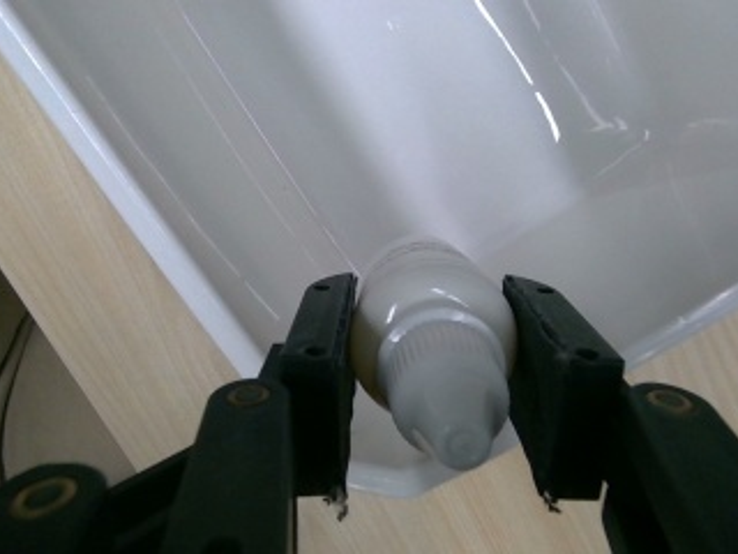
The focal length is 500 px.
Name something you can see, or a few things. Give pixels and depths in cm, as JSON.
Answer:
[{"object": "small white bottle", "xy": [432, 347], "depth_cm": 7.6}]

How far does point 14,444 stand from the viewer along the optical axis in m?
0.348

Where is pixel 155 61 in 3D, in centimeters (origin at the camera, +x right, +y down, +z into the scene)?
(-9.3, -9.4, 21.9)

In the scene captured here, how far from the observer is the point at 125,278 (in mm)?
241

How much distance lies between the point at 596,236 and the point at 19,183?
268mm

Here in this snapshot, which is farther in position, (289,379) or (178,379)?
(178,379)

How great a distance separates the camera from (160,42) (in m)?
0.218

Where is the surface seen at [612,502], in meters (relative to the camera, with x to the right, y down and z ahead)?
(0.036, 0.033, 0.072)

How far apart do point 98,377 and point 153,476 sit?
0.714ft

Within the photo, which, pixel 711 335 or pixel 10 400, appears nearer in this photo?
pixel 711 335

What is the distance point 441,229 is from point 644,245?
0.314 feet

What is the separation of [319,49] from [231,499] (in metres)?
0.208

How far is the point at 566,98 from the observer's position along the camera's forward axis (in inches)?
8.84

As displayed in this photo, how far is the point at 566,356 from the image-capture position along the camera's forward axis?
0.073m

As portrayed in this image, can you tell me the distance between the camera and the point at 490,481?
267 mm

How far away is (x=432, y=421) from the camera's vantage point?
70mm

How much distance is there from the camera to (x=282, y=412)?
0.219 feet

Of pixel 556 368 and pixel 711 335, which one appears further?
pixel 711 335
